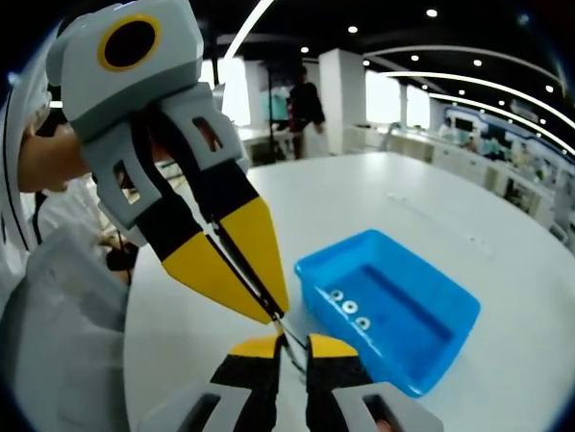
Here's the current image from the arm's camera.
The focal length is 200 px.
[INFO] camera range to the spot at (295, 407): 112 mm.
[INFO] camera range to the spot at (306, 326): 189 mm.
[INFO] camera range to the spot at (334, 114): 3370 mm.
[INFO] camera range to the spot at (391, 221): 362 mm.
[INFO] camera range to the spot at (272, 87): 1559 mm.
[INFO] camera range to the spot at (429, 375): 104 mm.
